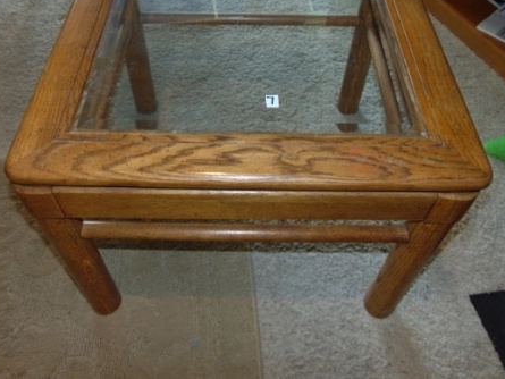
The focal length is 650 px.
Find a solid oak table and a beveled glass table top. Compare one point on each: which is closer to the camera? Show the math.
Solid oak table: at (247, 109), depth ~ 104.3 cm
Beveled glass table top: at (246, 47), depth ~ 121.3 cm
Comparison: 104.3 < 121.3
Closer to the camera: solid oak table
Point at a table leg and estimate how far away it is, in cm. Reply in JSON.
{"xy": [414, 253], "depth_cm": 99.4}
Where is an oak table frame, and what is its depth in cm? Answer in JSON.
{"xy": [251, 162], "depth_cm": 85.5}
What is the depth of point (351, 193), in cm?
87.3
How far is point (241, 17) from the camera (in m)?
1.243
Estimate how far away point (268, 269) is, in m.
1.250
